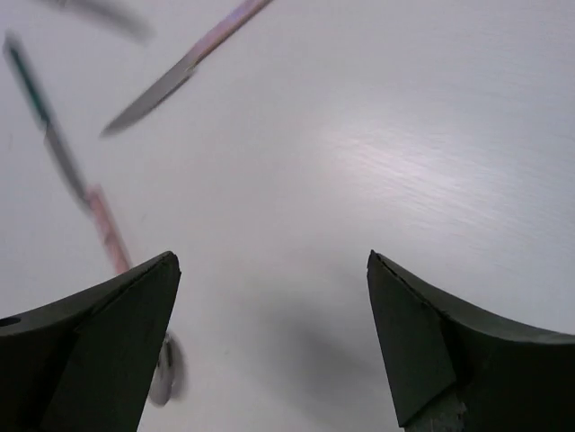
Give a pixel on a pink-handled knife, and its distance along the optical axis in inches.
180,67, 12.6 inches
Quick one: lateral offset from the jaws to the pink-handled spoon at 112,238, in inches?
6.4 inches to the left
